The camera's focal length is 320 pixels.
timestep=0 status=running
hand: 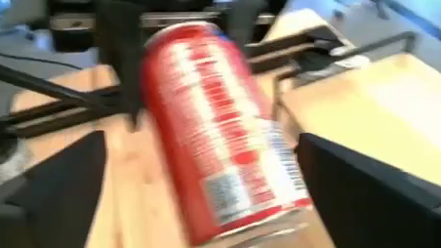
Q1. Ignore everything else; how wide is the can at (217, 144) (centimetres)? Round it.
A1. 6 centimeters

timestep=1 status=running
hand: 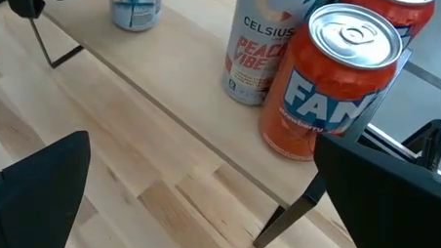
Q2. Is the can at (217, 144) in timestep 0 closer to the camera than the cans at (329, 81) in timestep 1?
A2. Yes

